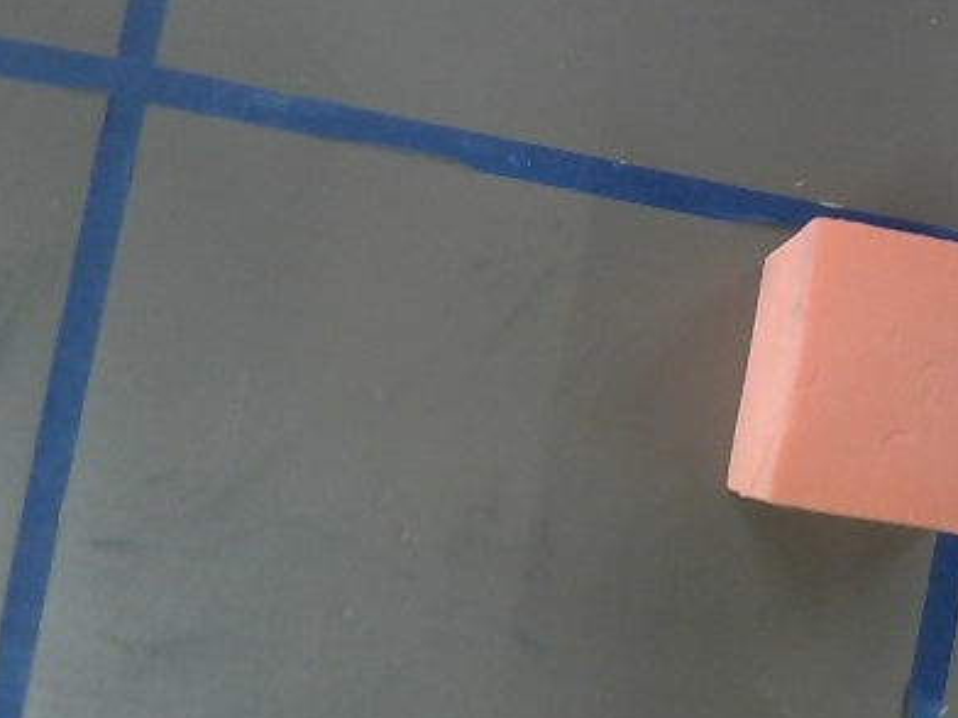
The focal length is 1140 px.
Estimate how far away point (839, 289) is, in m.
0.244
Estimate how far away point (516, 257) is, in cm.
29.7
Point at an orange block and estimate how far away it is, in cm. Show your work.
Pixel: (895, 391)
Edges: (876, 518), (923, 239)
Apparent span = √((923 - 876)² + (518 - 239)²) = 283 px
Real span ≈ 6.1 cm
Depth = focal length · real span / apparent span = 1140 · 6.1 / 283 = 24.6 cm
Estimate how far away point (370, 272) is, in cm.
29.5
